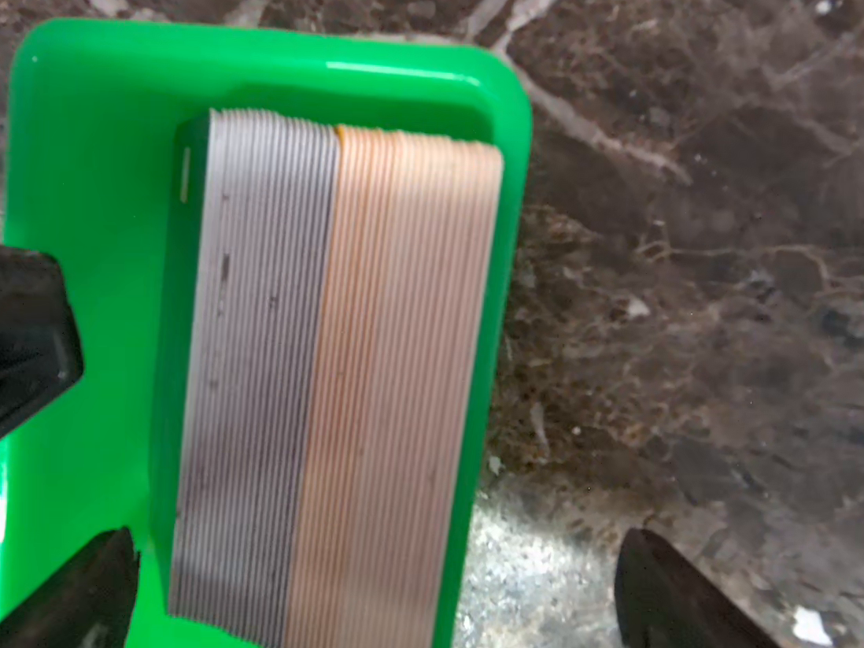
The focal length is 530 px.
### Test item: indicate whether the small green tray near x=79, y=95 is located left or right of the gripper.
Left.

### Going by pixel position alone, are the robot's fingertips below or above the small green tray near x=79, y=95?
Below.

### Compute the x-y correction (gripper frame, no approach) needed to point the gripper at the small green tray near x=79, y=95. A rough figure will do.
Left by 2 inches / up by 3 inches.

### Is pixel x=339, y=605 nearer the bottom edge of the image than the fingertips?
Yes.

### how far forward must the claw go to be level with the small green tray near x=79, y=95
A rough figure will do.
~2 inches.

